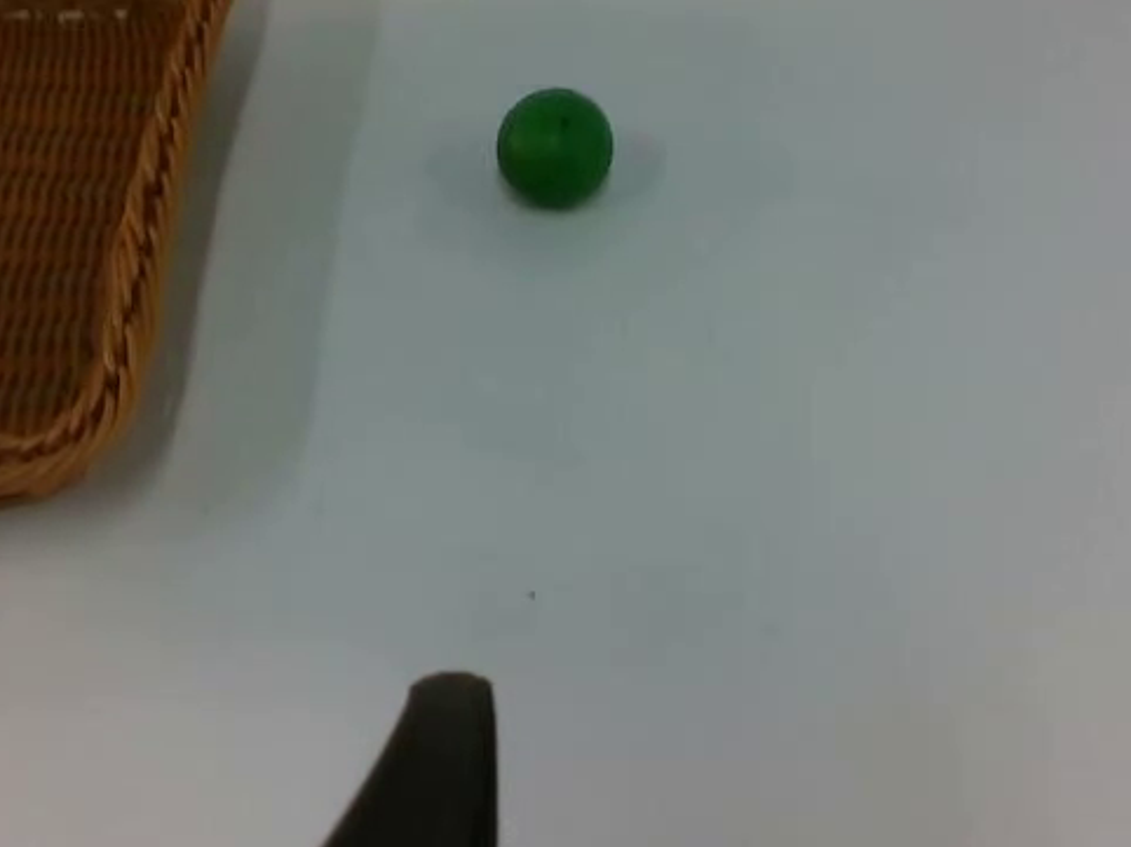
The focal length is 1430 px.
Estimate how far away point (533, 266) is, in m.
0.53
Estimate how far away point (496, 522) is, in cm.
45.8
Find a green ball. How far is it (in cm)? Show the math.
Position in the image: (557, 134)
Edges: (554, 90), (554, 207)
Span in the image = 207 − 90 = 117 px
True span ≈ 4.4 cm
Depth = focal length × true span / span in the image = 1430 × 4.4 / 117 = 53.8 cm
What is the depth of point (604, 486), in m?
0.47
